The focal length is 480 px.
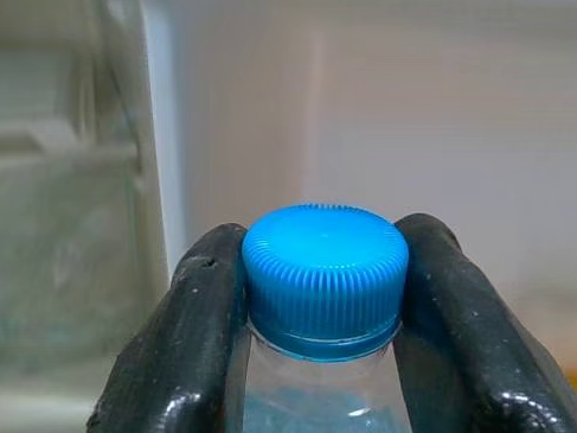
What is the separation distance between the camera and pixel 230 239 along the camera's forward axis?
88 millimetres

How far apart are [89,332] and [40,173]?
180mm

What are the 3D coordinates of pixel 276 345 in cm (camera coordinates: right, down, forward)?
(-0.2, 2.2, 8.2)

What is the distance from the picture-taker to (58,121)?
0.351 m

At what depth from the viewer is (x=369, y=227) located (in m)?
0.088

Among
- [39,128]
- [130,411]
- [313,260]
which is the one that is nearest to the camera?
[130,411]

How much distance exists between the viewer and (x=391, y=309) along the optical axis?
0.262 feet

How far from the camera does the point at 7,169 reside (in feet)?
1.170

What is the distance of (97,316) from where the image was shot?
1.518 feet

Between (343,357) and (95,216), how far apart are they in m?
0.369

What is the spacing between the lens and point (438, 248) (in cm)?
8.1

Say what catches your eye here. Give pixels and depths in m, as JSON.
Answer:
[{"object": "blue cap", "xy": [325, 258], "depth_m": 0.079}]

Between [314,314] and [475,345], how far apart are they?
0.082ft

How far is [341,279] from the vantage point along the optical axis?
0.075m

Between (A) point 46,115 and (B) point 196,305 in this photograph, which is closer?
(B) point 196,305

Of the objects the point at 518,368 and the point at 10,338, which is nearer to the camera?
the point at 518,368

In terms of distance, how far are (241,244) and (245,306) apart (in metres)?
0.013

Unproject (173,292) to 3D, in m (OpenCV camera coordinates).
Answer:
(-0.017, 0.011, 0.072)
